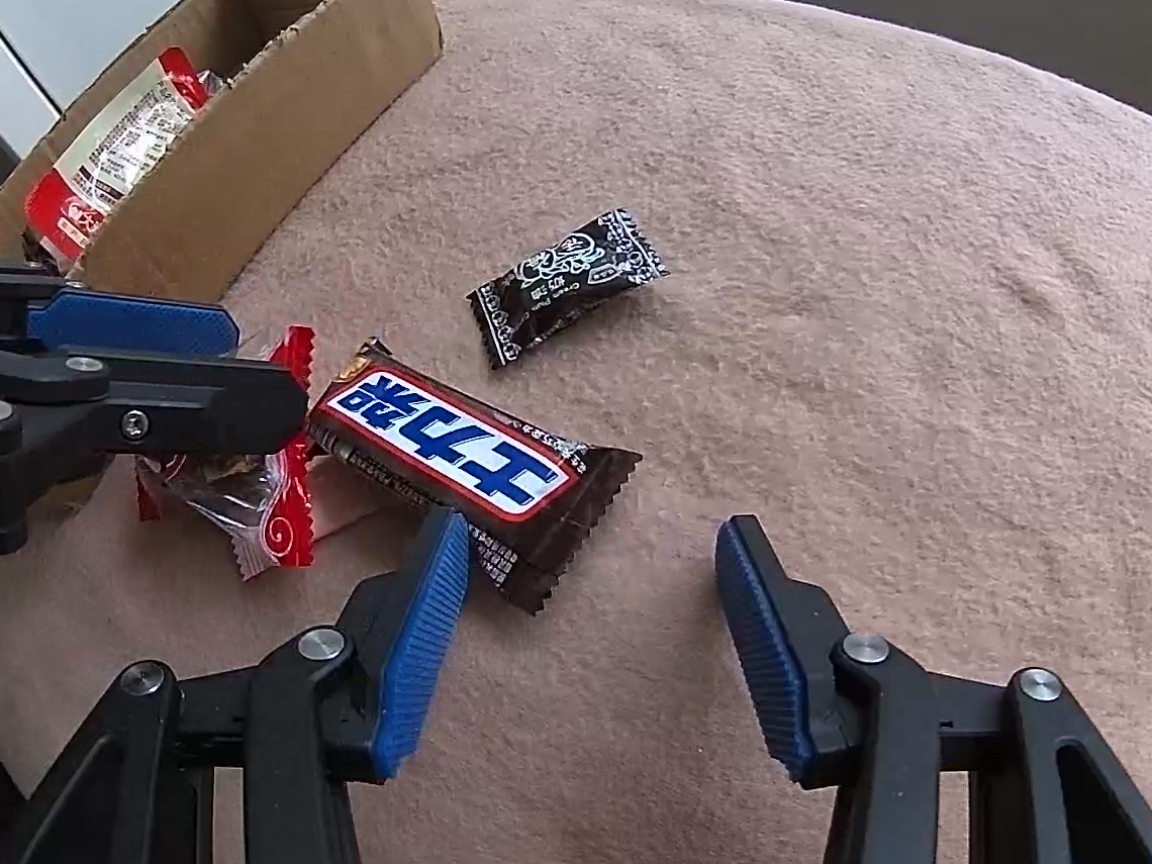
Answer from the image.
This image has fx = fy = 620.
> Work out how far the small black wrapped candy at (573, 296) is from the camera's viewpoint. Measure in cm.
about 15.4 cm
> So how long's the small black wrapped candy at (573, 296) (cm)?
about 5.0 cm
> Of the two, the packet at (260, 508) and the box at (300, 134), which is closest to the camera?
the packet
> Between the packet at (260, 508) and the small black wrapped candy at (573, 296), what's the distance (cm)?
about 9.3 cm
